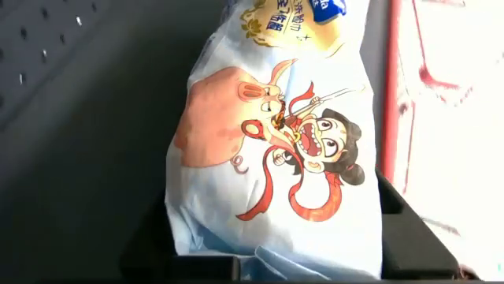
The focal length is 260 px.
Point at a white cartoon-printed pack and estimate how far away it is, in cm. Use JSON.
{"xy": [272, 201], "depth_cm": 6.5}
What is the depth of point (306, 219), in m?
0.063
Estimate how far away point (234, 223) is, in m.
0.064
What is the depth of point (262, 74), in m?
0.085
